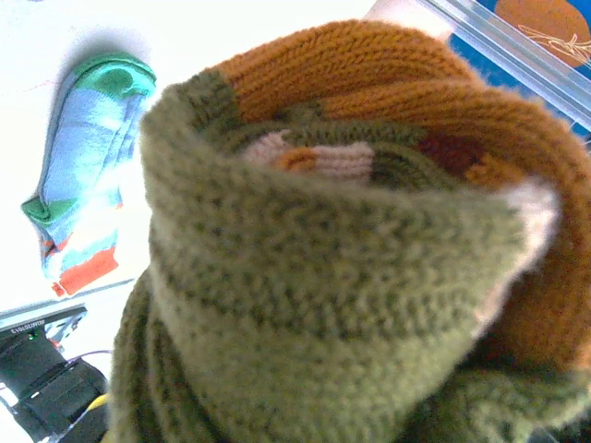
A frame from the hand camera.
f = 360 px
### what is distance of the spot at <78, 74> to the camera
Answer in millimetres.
260

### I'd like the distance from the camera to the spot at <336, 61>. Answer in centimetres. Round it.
7

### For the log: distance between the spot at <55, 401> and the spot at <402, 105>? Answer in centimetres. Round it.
50

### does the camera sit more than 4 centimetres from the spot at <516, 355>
yes

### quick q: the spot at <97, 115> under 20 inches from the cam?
yes

